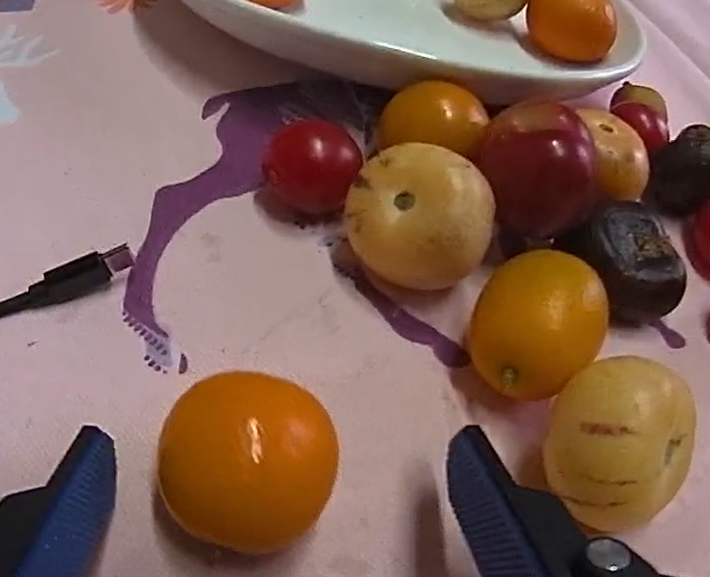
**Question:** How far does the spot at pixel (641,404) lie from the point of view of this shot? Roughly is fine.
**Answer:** roughly 116 mm

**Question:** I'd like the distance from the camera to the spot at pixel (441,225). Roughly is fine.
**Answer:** roughly 151 mm

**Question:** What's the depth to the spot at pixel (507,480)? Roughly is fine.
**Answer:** roughly 95 mm

